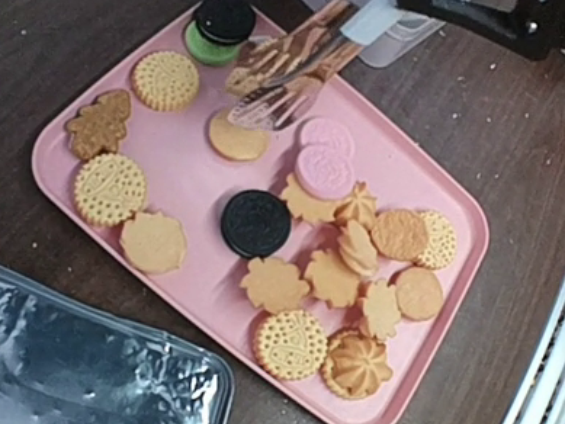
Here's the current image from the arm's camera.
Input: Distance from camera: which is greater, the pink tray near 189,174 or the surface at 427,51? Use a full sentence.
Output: Out of the pink tray near 189,174 and the surface at 427,51, the one further from the camera is the surface at 427,51.
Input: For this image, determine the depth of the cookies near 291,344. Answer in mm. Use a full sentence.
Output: In camera coordinates, the cookies near 291,344 has a depth of 302 mm.
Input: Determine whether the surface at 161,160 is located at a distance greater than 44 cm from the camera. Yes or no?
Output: no
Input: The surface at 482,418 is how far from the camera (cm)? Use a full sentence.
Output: The z-distance from the camera to the surface at 482,418 is 34.2 cm.
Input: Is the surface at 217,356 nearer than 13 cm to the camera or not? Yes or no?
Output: no
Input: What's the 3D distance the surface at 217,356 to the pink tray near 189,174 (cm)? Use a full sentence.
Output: The direct distance between the surface at 217,356 and the pink tray near 189,174 works out to 12.1 cm.
